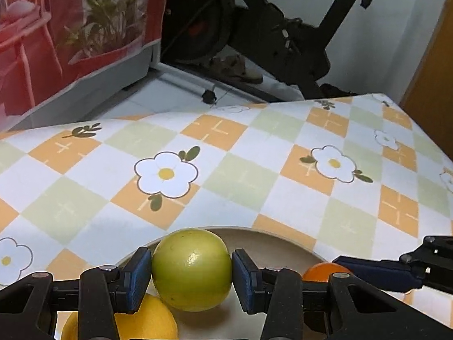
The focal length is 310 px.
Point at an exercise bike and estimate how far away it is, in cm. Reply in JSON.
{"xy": [278, 11], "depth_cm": 84.0}
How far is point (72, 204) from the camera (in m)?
0.244
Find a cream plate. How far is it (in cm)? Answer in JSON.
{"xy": [282, 239], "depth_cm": 20.7}
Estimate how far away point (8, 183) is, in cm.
25.2
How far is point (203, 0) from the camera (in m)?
1.008
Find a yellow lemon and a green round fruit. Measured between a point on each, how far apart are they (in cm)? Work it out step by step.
Yellow lemon: at (151, 324), depth ≈ 13.7 cm
Green round fruit: at (192, 269), depth ≈ 13.6 cm
Offset across the image ≈ 3.5 cm
Depth offset = 13.7 - 13.6 = 0.1 cm
Distance = sqrt(offset across the image^2 + depth offset^2) = sqrt(3.5^2 + 0.1^2) = 3.5 cm
